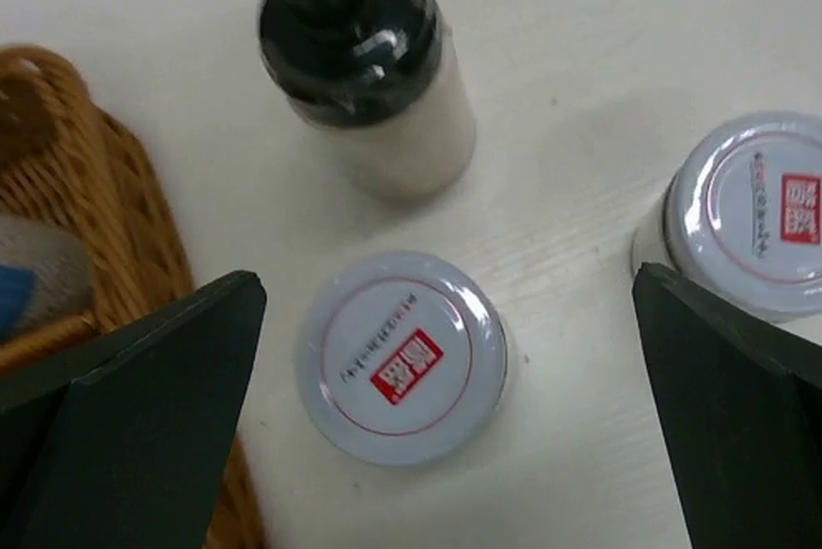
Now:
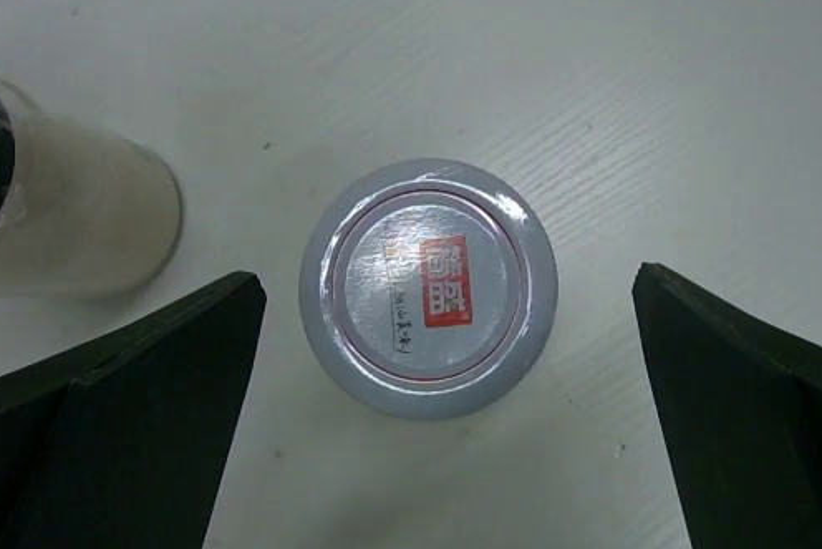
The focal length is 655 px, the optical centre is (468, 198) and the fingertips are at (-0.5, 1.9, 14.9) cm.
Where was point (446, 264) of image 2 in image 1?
[802, 195]
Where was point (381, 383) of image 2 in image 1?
[741, 277]
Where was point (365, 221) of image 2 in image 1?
[738, 152]
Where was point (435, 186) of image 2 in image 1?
[797, 134]
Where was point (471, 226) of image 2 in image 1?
out of view
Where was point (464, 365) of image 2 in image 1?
[812, 274]
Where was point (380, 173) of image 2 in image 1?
[738, 120]
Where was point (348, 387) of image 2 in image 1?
[710, 275]
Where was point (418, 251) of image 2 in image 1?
[780, 181]
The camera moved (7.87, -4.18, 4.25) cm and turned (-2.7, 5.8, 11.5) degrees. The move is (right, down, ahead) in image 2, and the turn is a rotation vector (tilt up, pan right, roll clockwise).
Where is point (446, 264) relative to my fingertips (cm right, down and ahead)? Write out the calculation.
Same point in image 1: (802, 195)
Lens distortion: small
With the camera's turn undone = (802, 195) rotated by (2.7, -5.8, -11.5) degrees = (714, 108)
Shift in x = 714 - 446 = 268 px
Pixels from centre = 714 - 468 = 246 px
Depth = (focal length * move right - pixels from centre * move ahead) / shift = (655 * 7.87 - 246 * 4.25) / 268 = (5154.85 - 1045.5) / 268 = 4109.35 / 268 = 15.3 cm
Right of the camera = (x - centre x) * depth / focal length = (446 - 468) * 15.3 / 655 = -0.5 cm
Down from the camera = (y - centre y) * depth / focal length = (264 - 198) * 15.3 / 655 = 1.5 cm
From the fingertips = (right, down, depth) - fingertips = (-0.5, 1.5, 15.3) - (-0.5, 1.9, 14.9) = (0.0, -0.4, 0.4) cm
Would the fingertips close on that exact spot? maybe
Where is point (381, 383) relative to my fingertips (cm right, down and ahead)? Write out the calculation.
Same point in image 1: (741, 277)
Lens distortion: small
With the camera's turn undone = (741, 277) rotated by (2.7, -5.8, -11.5) degrees = (673, 196)
Shift in x = 673 - 381 = 292 px
Pixels from centre = 673 - 468 = 205 px
Depth = (focal length * move right - pixels from centre * move ahead) / shift = (655 * 7.87 - 205 * 4.25) / 292 = (5154.85 - 871.25) / 292 = 4283.6 / 292 = 14.7 cm
Right of the camera = (x - centre x) * depth / focal length = (381 - 468) * 14.7 / 655 = -2.0 cm
Down from the camera = (y - centre y) * depth / focal length = (383 - 198) * 14.7 / 655 = 4.2 cm
From the fingertips = (right, down, depth) - fingertips = (-2.0, 4.2, 14.7) - (-0.5, 1.9, 14.9) = (-1.5, 2.3, -0.2) cm
Would the fingertips close on that exact spot? maybe
